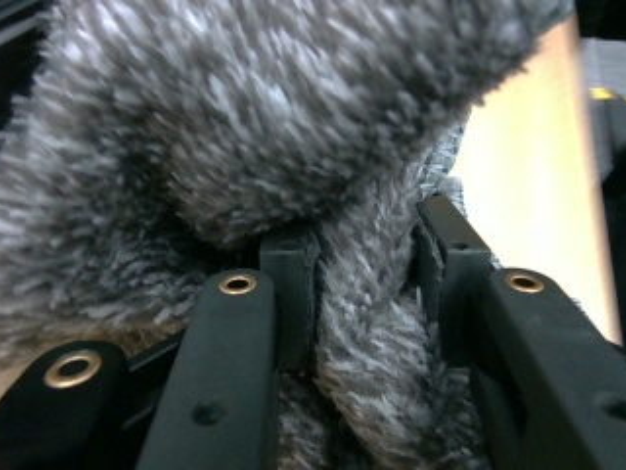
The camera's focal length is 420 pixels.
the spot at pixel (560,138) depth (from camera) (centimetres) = 16
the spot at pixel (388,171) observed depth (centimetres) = 8
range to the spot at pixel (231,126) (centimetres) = 8
